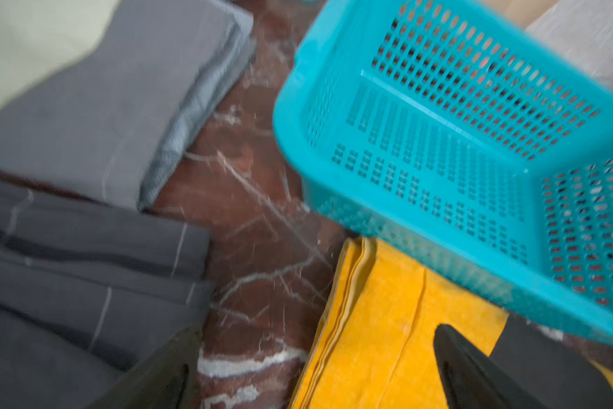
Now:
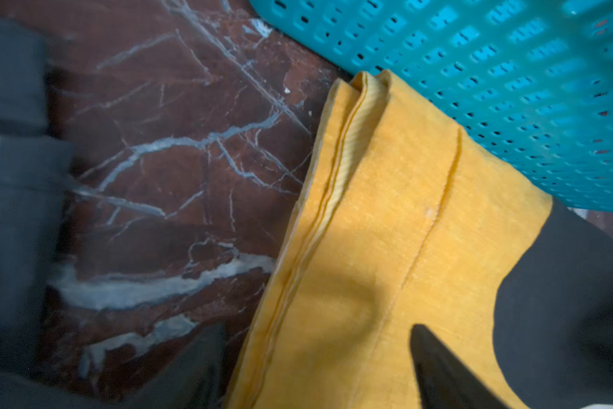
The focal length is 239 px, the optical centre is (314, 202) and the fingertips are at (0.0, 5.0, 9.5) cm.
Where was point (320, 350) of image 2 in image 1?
out of view
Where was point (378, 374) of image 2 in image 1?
out of view
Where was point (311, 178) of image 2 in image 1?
[331, 304]
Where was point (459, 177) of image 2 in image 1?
[425, 304]
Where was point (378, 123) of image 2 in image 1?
[369, 273]
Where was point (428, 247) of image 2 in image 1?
[406, 352]
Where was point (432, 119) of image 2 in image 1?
[404, 267]
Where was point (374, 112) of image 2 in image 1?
[367, 266]
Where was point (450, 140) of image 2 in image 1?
[418, 279]
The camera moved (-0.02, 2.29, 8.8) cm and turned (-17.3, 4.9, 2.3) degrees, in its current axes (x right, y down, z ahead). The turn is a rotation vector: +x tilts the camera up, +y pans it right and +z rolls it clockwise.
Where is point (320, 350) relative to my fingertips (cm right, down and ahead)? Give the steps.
In image 1: out of view, so can't triangulate
Depth by eye ≈ 9.4 cm
Right of the camera ≈ 0.2 cm
Down from the camera ≈ 5.5 cm
From the fingertips = (right, down, depth) − fingertips = (0.2, 5.5, 9.4) − (0.0, 5.0, 9.5) = (0.2, 0.5, -0.1) cm
Would the fingertips close on that exact spot? yes
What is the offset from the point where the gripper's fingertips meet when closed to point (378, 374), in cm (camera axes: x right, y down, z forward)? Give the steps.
In image 1: out of view, so can't triangulate
Depth by eye ≈ 10.6 cm
Right of the camera ≈ 2.8 cm
Down from the camera ≈ 7.2 cm
From the fingertips = (right, down, depth) − fingertips = (2.8, 7.2, 10.6) − (0.0, 5.0, 9.5) = (2.8, 2.2, 1.1) cm
Would the fingertips close on that exact spot? no
